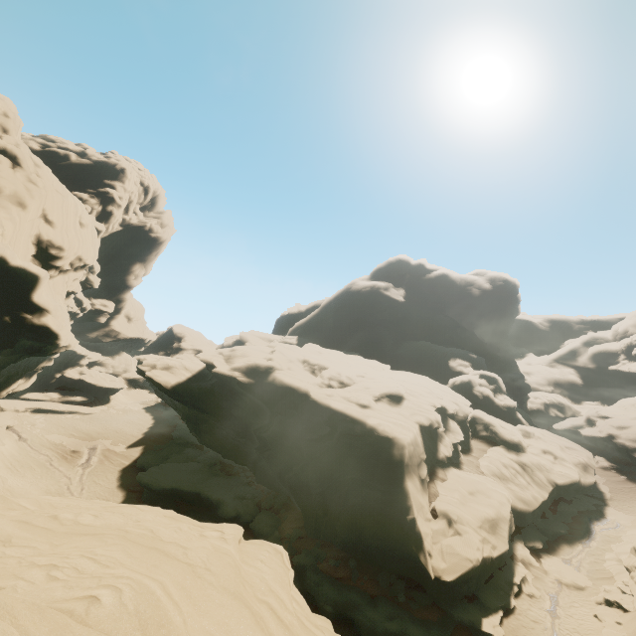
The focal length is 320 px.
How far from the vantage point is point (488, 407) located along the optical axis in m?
42.0

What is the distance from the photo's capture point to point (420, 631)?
53.4 feet

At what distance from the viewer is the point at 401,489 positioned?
70.0 ft

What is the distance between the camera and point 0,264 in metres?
25.1

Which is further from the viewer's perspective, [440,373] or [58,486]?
[440,373]

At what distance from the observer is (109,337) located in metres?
71.2

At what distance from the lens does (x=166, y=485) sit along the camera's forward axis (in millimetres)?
32000

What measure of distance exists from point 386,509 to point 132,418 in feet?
168

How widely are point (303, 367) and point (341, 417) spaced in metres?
9.32

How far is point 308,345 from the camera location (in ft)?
146

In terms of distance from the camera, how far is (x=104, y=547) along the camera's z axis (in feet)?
17.7

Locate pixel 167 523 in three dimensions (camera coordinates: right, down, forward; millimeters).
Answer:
(-3887, 5299, 8211)

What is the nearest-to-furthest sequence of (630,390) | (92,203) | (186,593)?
(186,593) < (92,203) < (630,390)

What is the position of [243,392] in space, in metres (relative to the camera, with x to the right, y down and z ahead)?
(-7.01, 7.01, 30.12)

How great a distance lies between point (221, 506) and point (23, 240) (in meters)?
31.9

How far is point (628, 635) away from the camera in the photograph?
54.9 feet

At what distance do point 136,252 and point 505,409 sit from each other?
73.1 meters

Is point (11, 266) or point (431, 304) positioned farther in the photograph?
point (431, 304)

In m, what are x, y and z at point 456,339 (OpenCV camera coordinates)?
(28.64, 4.41, 65.69)

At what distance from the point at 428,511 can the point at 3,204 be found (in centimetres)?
4442

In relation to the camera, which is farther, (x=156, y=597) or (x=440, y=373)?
(x=440, y=373)

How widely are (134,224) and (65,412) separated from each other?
36271 millimetres

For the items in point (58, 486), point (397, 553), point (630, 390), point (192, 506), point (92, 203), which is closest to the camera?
point (397, 553)
